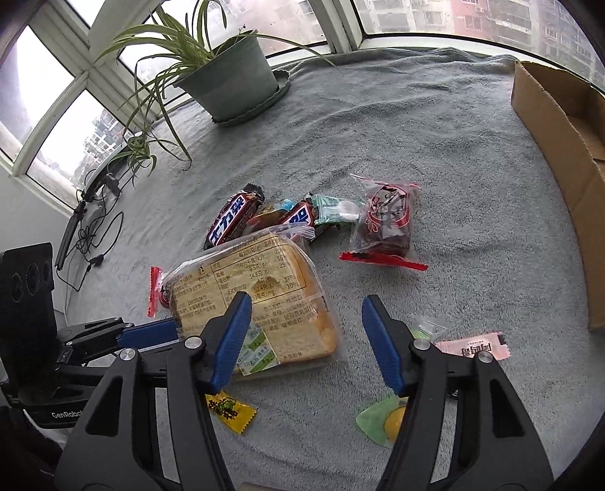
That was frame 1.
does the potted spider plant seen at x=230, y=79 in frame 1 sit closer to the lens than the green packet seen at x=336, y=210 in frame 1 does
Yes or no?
no
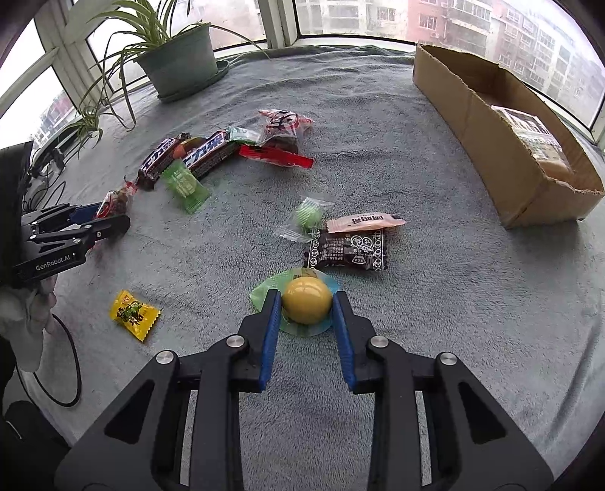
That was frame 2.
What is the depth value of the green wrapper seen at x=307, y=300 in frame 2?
11.2cm
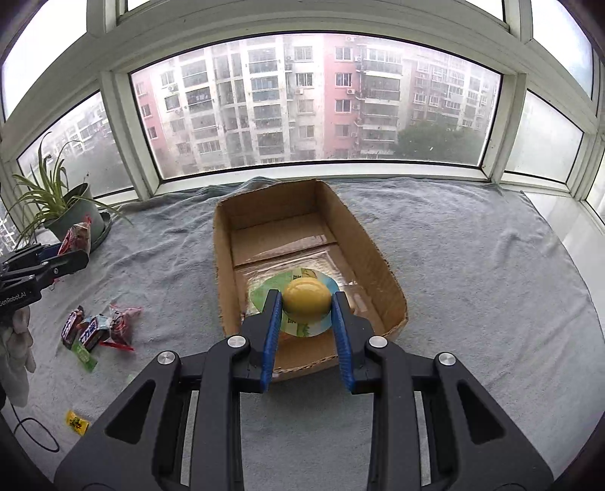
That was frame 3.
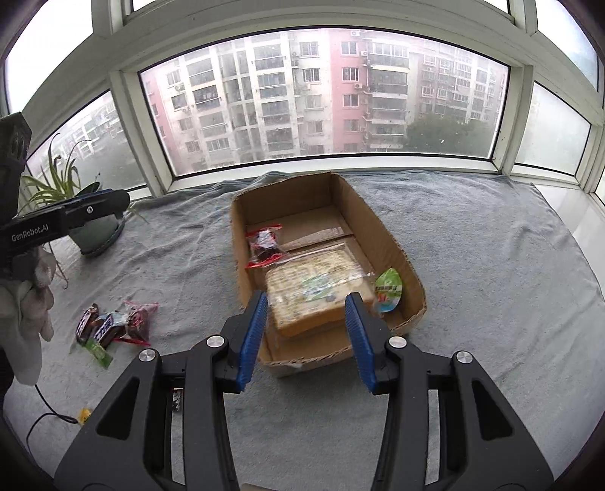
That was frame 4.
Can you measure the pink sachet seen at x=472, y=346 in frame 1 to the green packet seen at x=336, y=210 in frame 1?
13.2cm
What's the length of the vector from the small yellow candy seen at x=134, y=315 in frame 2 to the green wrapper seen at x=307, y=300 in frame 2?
13.0cm
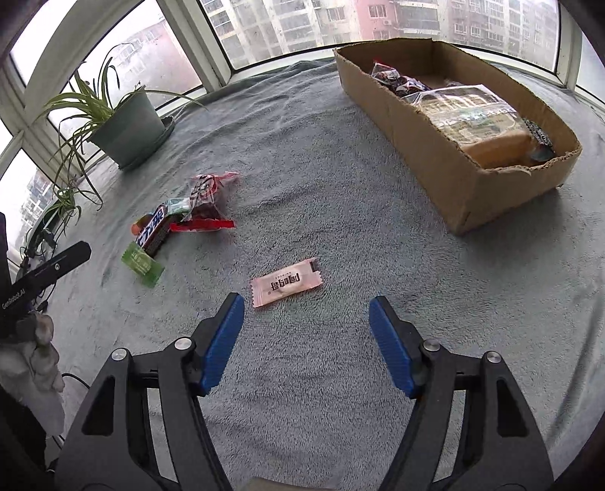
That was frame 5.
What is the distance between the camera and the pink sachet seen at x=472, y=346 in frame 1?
10.1cm
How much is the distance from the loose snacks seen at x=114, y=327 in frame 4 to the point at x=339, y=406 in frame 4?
31.5cm
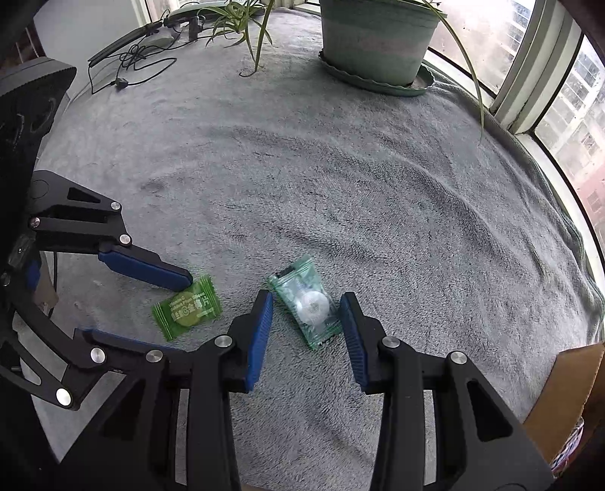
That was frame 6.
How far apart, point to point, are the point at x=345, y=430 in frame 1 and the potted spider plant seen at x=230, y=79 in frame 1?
38.9cm
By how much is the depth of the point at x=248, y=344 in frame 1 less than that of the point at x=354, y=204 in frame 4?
19.5cm
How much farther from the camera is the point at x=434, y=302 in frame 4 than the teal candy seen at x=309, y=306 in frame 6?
13.1cm
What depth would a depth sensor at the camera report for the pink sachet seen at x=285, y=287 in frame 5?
15.1cm
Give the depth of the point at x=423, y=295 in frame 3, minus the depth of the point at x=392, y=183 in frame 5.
10.0cm
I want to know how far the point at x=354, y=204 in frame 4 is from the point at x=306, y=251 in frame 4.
9.6cm
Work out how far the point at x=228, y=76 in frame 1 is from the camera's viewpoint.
24.5cm
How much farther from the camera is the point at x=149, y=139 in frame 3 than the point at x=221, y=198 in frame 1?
15.1cm
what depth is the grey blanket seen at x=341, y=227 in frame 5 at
16.5cm
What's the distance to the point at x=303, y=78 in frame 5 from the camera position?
32.0cm
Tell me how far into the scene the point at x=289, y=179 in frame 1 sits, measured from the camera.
22.2cm
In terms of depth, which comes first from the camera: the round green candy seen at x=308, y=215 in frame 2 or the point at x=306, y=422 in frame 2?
the point at x=306, y=422 in frame 2
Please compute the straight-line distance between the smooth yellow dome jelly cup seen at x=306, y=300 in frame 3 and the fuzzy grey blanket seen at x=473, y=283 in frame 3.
29.9cm
